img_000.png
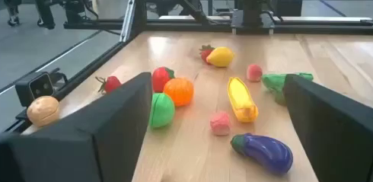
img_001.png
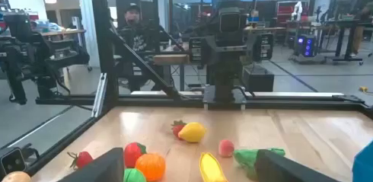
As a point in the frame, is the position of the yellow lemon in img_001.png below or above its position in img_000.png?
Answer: below
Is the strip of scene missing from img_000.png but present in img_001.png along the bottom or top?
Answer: top
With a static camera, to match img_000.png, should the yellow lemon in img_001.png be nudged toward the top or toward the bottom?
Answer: toward the top
